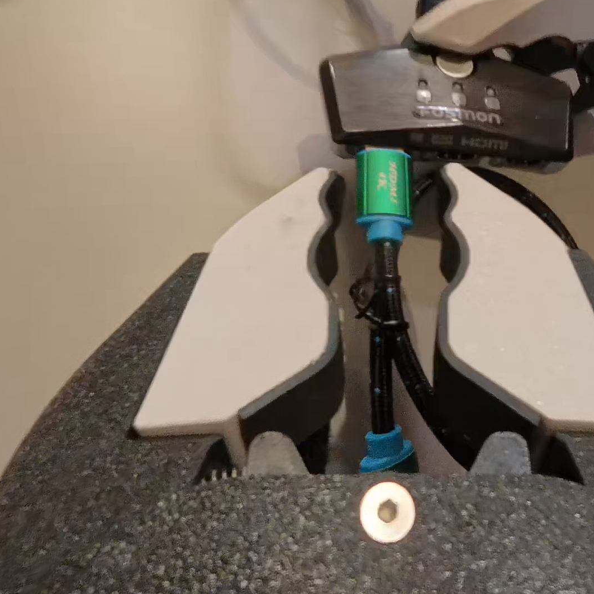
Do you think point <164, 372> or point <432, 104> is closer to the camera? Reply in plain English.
Point <164, 372>, I think.
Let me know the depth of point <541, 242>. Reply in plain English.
Close to 8.6 centimetres.
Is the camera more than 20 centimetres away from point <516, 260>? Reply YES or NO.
NO.
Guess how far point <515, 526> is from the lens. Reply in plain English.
Roughly 5.1 centimetres.
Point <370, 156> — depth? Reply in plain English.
13.7 centimetres.
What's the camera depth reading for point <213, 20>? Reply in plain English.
20.1 centimetres, roughly.
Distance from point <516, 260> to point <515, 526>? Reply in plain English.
That's roughly 5.0 centimetres.
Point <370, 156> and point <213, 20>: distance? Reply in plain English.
About 12.2 centimetres.
